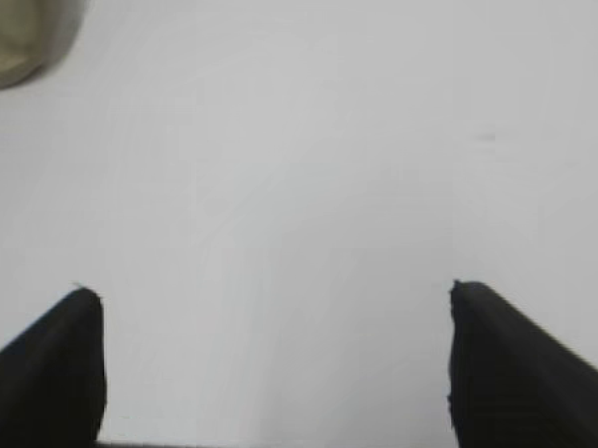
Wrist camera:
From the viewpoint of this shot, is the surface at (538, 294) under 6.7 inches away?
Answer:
Nope.
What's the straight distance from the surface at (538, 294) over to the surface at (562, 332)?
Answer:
Roughly 0.9 inches.
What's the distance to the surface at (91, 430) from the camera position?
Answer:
Roughly 4.4 inches.
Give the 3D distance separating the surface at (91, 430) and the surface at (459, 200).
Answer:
Roughly 11.4 inches.
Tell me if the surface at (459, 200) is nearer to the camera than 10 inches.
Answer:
Nope.
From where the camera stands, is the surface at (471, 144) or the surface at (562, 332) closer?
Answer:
The surface at (562, 332).
